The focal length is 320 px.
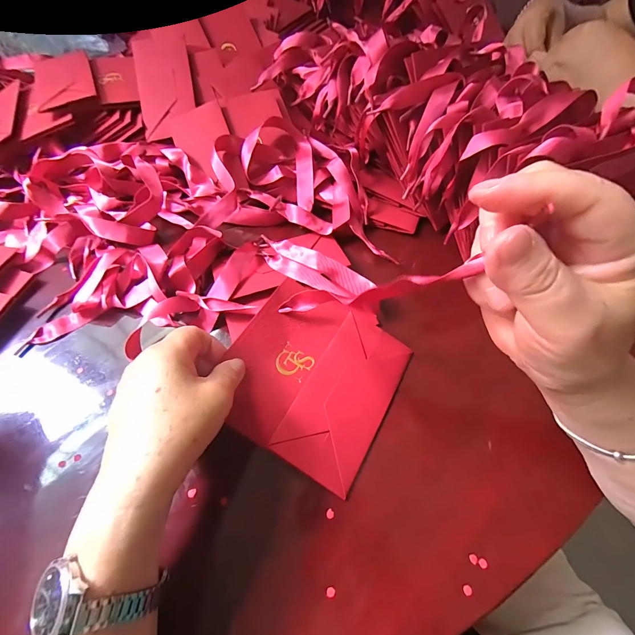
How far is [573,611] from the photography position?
370 mm

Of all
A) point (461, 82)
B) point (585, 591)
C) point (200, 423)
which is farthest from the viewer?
point (585, 591)

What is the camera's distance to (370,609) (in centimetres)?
20.5

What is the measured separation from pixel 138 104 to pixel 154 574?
20.29 inches

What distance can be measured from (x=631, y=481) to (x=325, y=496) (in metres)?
0.19

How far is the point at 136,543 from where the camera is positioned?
0.16 meters

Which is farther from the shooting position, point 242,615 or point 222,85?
point 222,85

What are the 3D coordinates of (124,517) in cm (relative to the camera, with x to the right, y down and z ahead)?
(-9.4, 9.8, 15.6)

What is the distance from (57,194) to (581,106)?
57.0 cm

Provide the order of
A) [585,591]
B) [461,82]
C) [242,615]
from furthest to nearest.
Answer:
[585,591] → [461,82] → [242,615]

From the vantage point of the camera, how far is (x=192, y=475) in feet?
0.81

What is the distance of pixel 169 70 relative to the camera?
419 mm

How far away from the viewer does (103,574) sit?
148 mm

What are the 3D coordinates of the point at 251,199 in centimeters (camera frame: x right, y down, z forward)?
(-7.7, -13.8, 37.5)

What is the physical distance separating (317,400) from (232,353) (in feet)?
0.26

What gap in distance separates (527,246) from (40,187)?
490 mm

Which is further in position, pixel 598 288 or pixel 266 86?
pixel 266 86

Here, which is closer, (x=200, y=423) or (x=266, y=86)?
(x=200, y=423)

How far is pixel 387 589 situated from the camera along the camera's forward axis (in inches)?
8.31

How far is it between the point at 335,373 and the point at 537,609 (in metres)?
0.39

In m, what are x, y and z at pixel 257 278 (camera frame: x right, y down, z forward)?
(-0.061, -0.040, 0.328)

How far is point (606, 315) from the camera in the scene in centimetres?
12.7

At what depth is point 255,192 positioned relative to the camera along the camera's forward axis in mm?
376
